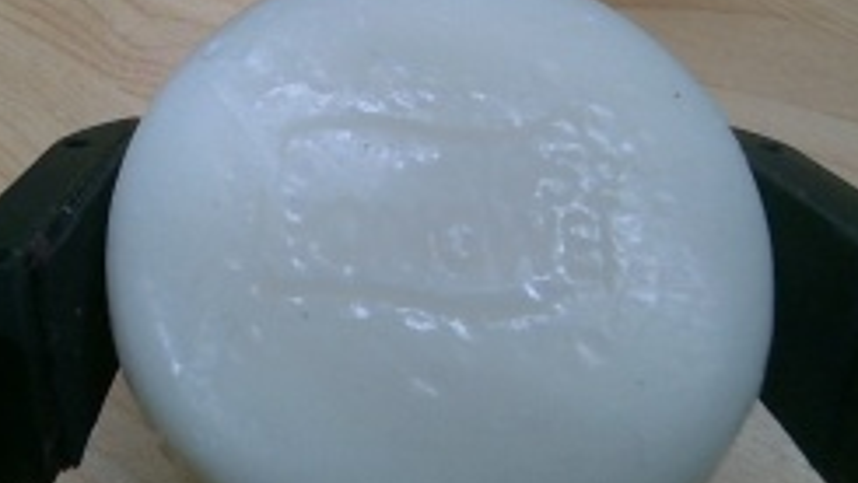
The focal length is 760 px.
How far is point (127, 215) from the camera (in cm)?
7.4
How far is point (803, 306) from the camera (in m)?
0.076
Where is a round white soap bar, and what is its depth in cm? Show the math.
Pixel: (439, 271)
Edge pixels: (110, 262), (768, 262)
Apparent size = 768 - 110 = 658 px
Actual size ≈ 6.3 cm
Depth = focal length · actual size / apparent size = 760 · 6.3 / 658 = 7.3 cm
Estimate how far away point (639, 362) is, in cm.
6.5
